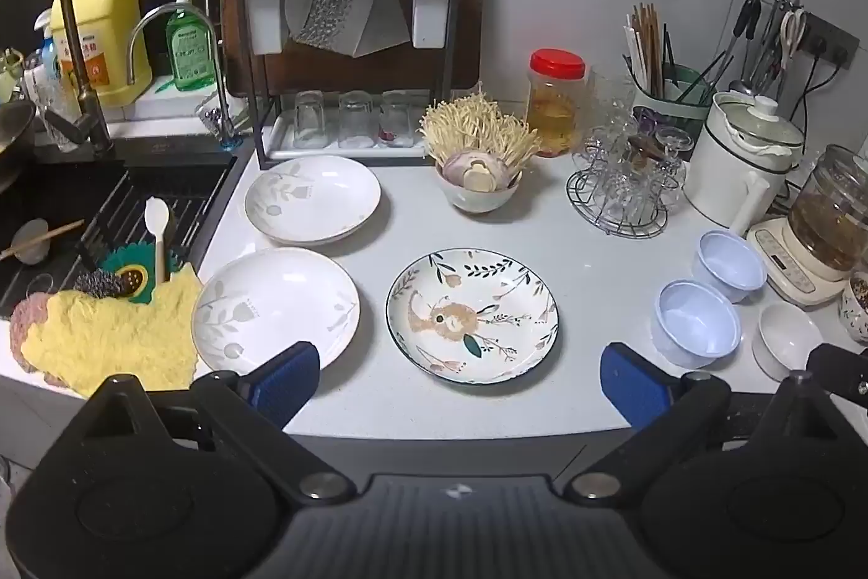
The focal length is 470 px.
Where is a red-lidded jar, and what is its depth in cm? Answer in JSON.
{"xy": [556, 72], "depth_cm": 69.2}
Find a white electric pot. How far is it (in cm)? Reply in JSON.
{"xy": [746, 151], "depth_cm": 59.5}
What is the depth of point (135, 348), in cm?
41.3
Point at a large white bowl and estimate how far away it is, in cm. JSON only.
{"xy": [787, 336], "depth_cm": 50.7}
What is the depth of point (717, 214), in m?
0.68
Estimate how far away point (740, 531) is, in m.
0.04
